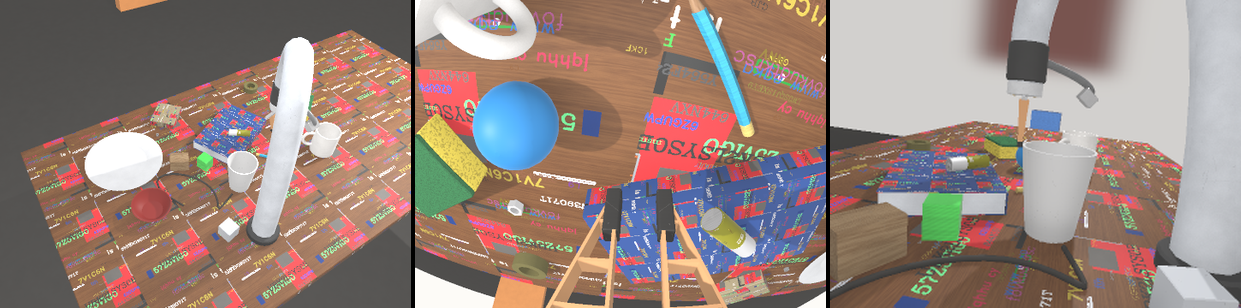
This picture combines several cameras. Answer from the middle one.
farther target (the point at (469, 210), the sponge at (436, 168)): The point at (469, 210)
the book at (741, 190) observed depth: 0.176 m
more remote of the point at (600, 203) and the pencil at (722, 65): The point at (600, 203)
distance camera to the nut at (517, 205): 0.245 m
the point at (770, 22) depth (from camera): 0.123 m
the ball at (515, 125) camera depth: 0.127 m
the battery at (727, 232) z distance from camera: 0.177 m
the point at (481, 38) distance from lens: 0.076 m
